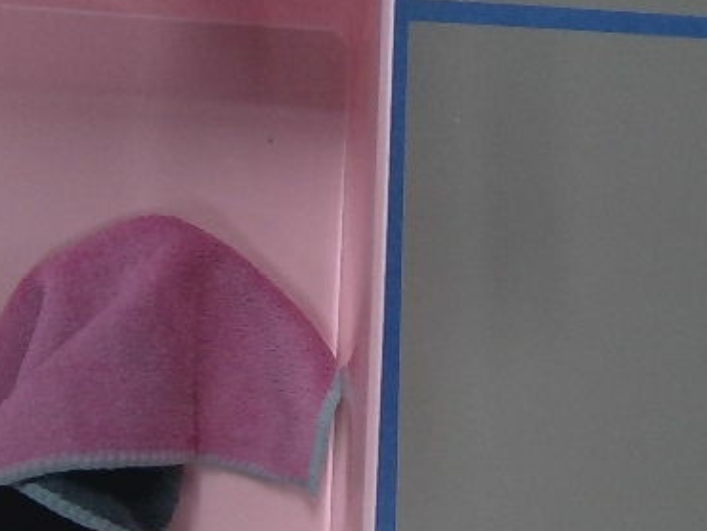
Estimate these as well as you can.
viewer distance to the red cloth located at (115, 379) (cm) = 32
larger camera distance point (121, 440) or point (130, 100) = point (130, 100)
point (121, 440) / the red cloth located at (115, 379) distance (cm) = 2
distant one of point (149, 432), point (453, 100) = point (453, 100)
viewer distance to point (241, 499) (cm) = 37
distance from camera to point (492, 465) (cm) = 37
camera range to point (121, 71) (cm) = 39
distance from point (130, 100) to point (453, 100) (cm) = 14
